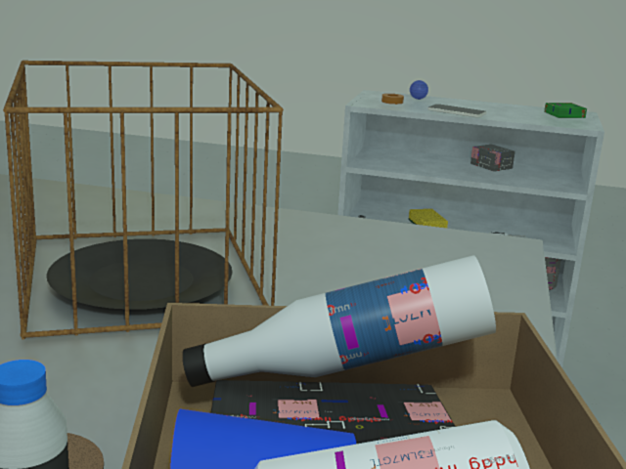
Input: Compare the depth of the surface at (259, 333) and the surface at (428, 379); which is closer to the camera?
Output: The surface at (259, 333) is closer.
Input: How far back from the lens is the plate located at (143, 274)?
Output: Roughly 909 mm.
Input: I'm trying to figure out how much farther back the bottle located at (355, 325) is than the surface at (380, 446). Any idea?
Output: The bottle located at (355, 325) is farther by 187 mm.
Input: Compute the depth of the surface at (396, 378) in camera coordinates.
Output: That's 706 mm.
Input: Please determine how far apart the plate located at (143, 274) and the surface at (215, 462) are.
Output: Looks like 467 mm.
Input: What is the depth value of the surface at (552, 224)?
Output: Roughly 2390 mm from the viewpoint.
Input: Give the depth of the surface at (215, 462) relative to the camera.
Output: It's about 470 mm away.
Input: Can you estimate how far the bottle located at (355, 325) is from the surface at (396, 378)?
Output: Roughly 136 mm in a straight line.
